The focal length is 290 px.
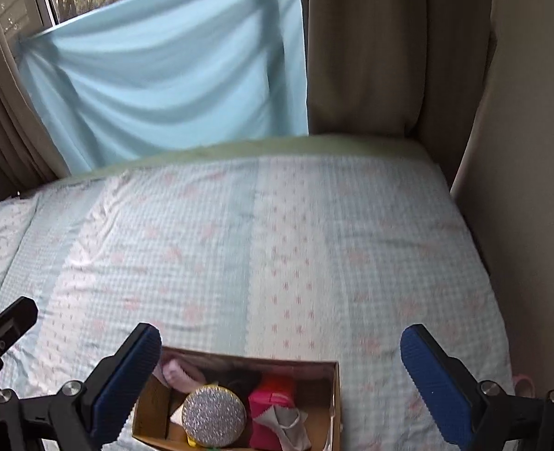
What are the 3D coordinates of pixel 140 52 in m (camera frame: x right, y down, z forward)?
(-0.504, -0.654, 0.833)

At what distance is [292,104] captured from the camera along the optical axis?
1043mm

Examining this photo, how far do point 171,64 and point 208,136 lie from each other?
1.155 ft

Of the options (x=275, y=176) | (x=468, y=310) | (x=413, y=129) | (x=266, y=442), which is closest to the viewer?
(x=266, y=442)

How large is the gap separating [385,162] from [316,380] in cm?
61.0

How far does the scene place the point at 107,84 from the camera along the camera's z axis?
0.904m

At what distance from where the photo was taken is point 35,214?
858 mm

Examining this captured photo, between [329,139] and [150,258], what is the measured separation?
62.8 cm

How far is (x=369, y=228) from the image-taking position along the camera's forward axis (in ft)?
2.057

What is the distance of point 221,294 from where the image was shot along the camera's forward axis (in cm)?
57.0

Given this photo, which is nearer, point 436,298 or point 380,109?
point 436,298

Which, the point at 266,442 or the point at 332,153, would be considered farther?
the point at 332,153

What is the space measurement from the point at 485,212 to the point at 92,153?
162.9cm

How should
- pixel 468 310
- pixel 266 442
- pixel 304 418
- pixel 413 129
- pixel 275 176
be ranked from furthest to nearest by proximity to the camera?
pixel 413 129, pixel 275 176, pixel 468 310, pixel 304 418, pixel 266 442

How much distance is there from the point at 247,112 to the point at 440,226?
2.693 ft

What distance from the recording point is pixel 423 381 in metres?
0.085

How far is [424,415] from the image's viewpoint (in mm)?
355

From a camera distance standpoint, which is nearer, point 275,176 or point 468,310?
point 468,310

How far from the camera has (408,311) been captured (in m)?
0.489

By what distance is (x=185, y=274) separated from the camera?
0.609 metres

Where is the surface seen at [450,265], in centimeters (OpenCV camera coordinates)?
(37.7, 8.2, 53.5)

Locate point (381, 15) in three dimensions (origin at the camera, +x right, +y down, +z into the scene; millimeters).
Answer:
(273, -565, 570)

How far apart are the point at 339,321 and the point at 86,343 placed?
56.7 cm
